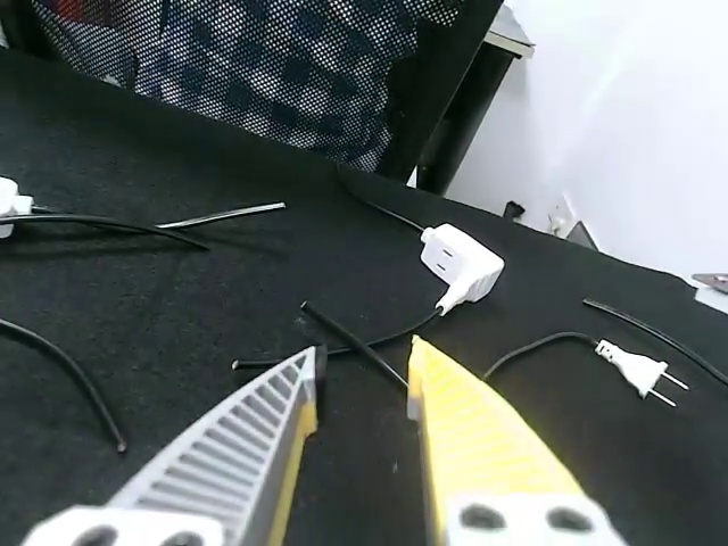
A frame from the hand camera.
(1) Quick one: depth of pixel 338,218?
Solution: About 34.7 cm.
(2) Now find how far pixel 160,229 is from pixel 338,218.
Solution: About 11.8 cm.
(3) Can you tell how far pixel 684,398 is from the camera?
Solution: About 31.9 cm.
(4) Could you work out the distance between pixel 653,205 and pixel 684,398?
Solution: About 98.1 cm.
